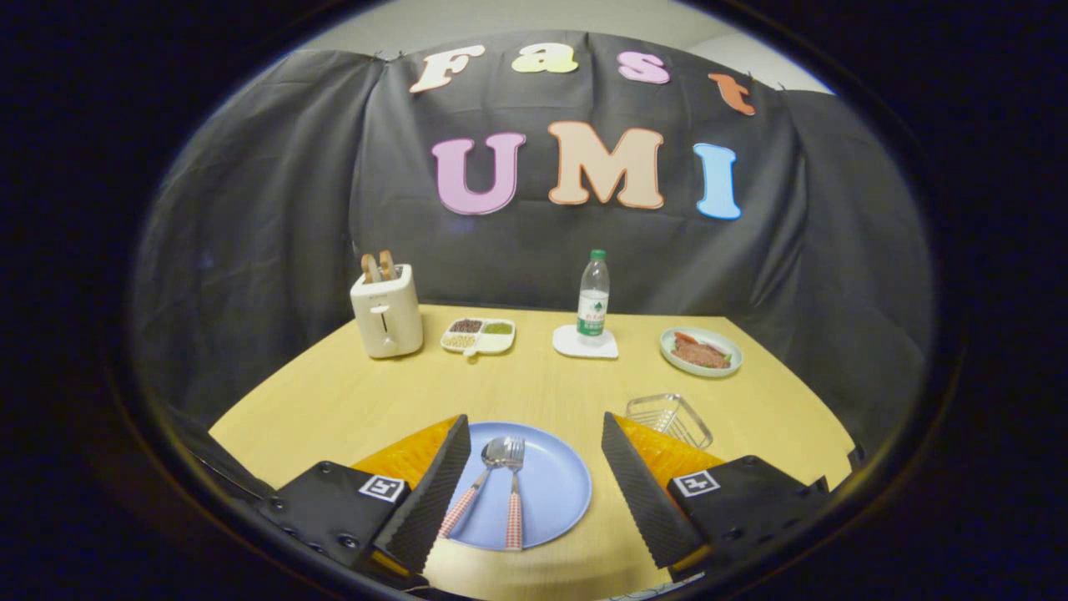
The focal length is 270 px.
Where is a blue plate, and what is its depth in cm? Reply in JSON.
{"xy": [554, 474], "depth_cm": 26.4}
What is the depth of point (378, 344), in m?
0.48
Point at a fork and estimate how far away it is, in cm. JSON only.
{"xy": [517, 443], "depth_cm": 30.7}
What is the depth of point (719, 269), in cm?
75.7
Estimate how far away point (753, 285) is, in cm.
75.0
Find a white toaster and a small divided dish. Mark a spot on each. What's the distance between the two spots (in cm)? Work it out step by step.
White toaster: at (384, 299), depth ≈ 44.8 cm
Small divided dish: at (476, 335), depth ≈ 58.6 cm
Offset in the image plane ≈ 17.2 cm
Depth offset = 58.6 − 44.8 = 13.8 cm
Total distance = √(offset in the image plane² + depth offset²) = √(17.2² + 13.8²) = 22.1 cm
